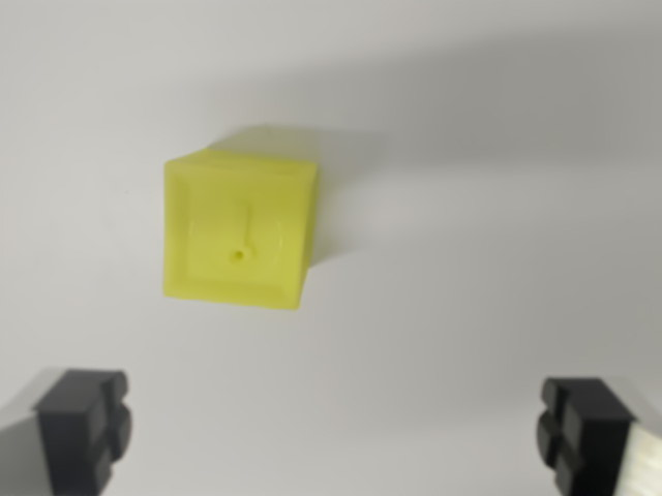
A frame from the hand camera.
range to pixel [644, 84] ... 24 centimetres.
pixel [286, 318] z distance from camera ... 27 centimetres.
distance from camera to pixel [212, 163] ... 21 centimetres.
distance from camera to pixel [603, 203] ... 25 centimetres.
